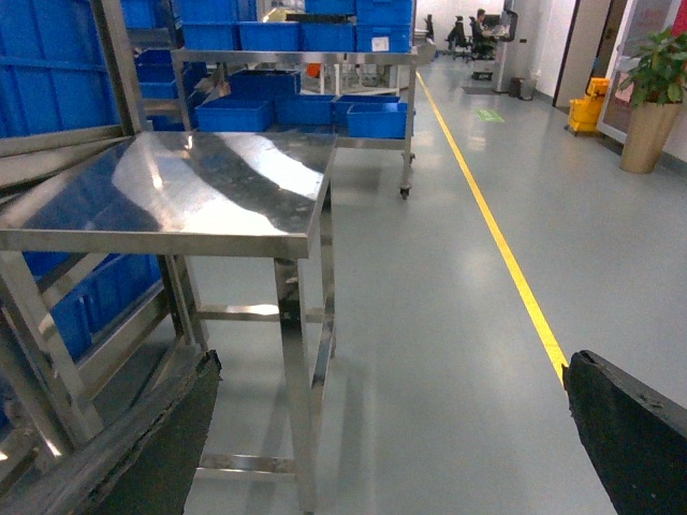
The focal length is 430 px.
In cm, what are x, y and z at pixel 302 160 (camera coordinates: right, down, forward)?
(-11.0, -23.9, 96.7)

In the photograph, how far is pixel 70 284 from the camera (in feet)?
2.75

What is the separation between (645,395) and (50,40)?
49.24 inches

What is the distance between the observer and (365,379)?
145.9 cm

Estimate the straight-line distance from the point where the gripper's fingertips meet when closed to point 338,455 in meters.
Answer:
1.22

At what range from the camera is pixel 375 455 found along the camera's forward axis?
3.959ft

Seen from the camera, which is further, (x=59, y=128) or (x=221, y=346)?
(x=221, y=346)

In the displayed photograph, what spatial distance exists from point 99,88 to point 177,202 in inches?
24.23

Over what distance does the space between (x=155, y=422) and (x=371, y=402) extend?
53.76 inches

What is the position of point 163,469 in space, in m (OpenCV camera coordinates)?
(-0.033, 0.035, 0.075)

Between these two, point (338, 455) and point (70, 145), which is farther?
point (338, 455)

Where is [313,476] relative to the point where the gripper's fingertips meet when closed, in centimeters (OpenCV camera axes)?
(-9.3, 44.8, 86.2)

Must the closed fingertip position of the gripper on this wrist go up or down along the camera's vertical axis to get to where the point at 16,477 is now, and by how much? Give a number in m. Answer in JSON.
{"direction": "down", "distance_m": 0.402}

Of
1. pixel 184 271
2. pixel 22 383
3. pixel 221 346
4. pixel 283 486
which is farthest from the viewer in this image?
pixel 221 346

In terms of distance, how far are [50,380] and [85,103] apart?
2.229 ft

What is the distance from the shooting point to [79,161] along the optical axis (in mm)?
957

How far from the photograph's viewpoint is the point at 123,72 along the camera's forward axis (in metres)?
1.09

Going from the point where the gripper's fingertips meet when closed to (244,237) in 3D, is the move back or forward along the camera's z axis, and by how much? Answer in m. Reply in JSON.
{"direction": "forward", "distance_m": 0.534}

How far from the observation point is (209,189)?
2.649ft

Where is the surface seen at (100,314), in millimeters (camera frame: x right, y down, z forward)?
(-721, 138, 1234)

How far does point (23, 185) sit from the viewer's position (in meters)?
0.81

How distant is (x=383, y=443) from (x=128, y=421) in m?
1.27

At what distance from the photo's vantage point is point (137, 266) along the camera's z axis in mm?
1415

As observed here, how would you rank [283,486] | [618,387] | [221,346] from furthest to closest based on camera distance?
1. [221,346]
2. [283,486]
3. [618,387]

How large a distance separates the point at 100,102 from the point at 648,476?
1350mm

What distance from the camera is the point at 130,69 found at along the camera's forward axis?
110.4 cm

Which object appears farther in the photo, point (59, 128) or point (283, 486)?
point (283, 486)
